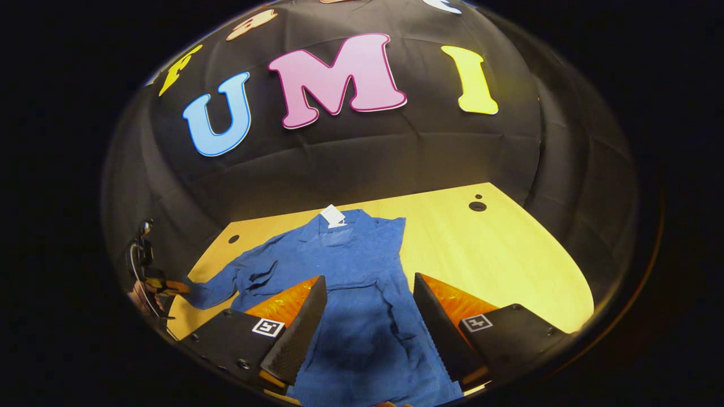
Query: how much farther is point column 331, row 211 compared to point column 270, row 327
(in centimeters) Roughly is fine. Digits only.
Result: 51
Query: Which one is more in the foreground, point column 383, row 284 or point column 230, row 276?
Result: point column 383, row 284
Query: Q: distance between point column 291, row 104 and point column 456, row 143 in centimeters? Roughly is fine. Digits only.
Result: 52
